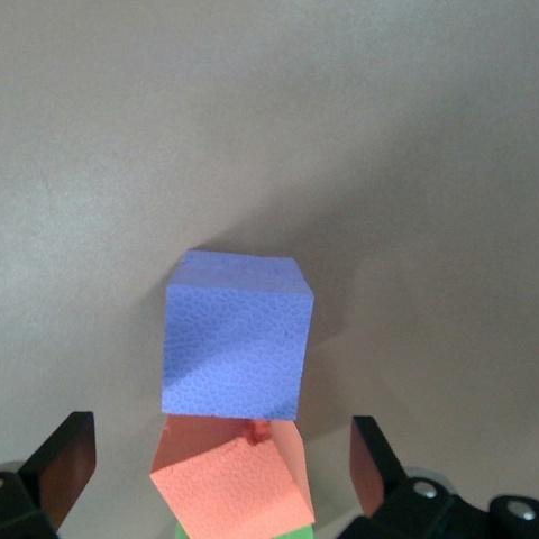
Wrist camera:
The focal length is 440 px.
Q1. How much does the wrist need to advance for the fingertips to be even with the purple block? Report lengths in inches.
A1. 0.6 inches

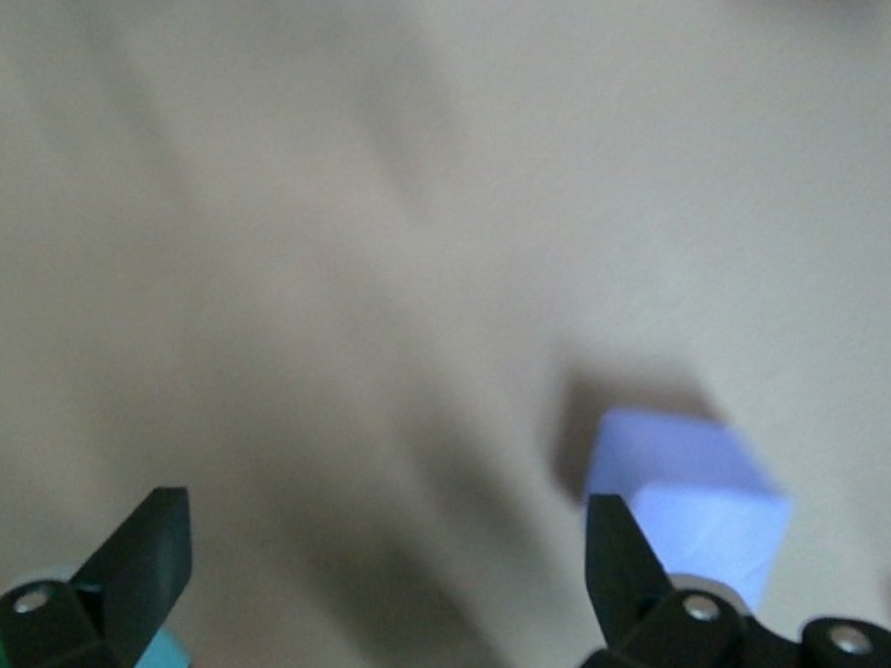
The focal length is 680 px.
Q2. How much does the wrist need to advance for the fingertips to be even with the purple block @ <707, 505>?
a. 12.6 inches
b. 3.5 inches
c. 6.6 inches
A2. b

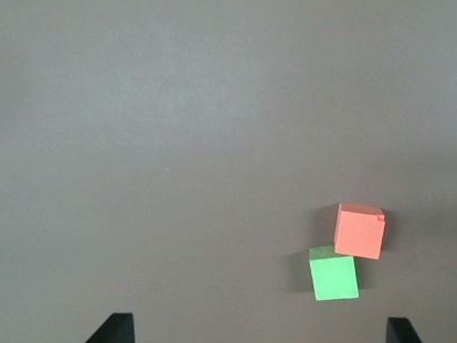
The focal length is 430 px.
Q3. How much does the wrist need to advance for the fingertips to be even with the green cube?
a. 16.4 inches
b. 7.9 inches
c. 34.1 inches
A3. a

